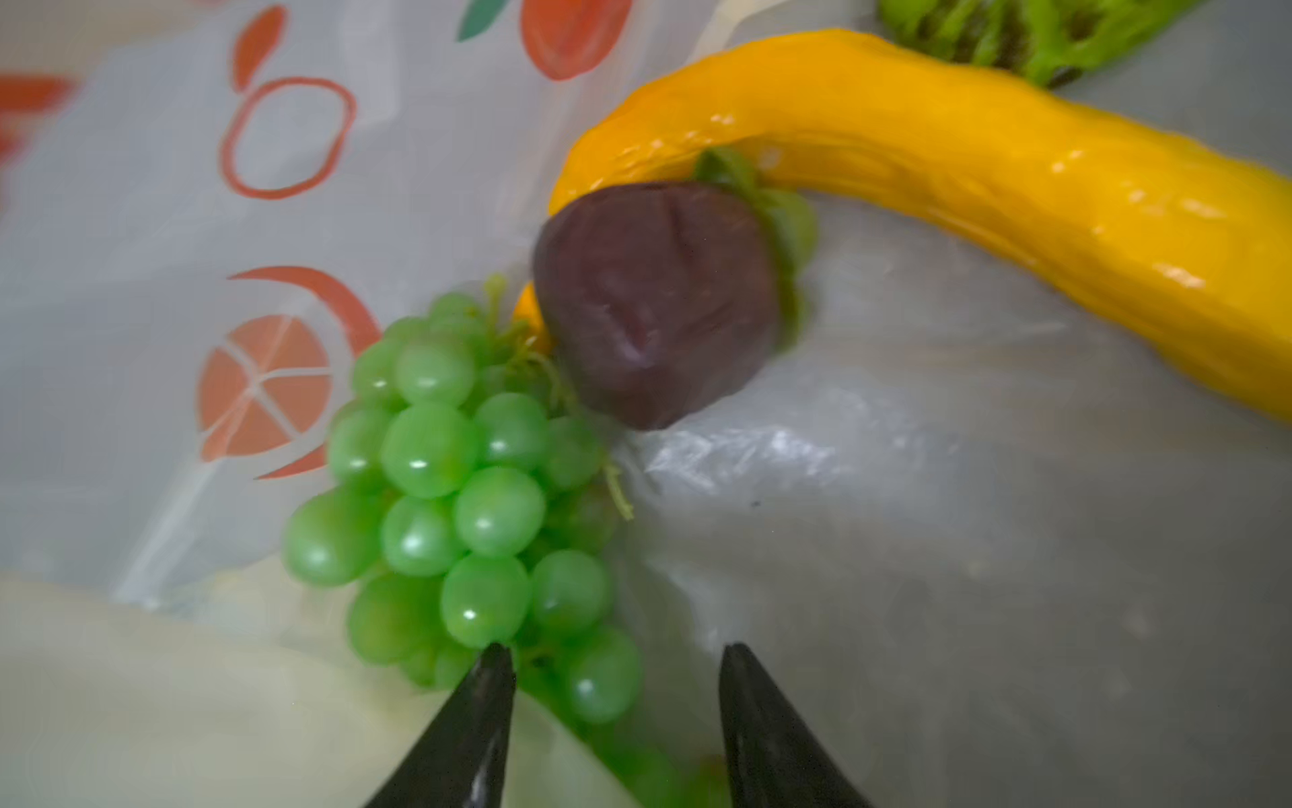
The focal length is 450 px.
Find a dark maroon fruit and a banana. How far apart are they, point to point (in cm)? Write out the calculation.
Dark maroon fruit: pixel (650, 308), depth ≈ 9.6 cm
Banana: pixel (980, 182), depth ≈ 9.8 cm
Gap across the image ≈ 7.6 cm
Depth gap = 9.8 − 9.6 = 0.2 cm
Distance = √(gap across the image² + depth gap²) = √(7.6² + 0.2²) = 7.6 cm
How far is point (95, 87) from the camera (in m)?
0.29
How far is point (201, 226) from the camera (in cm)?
23.7
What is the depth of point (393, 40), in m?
0.21
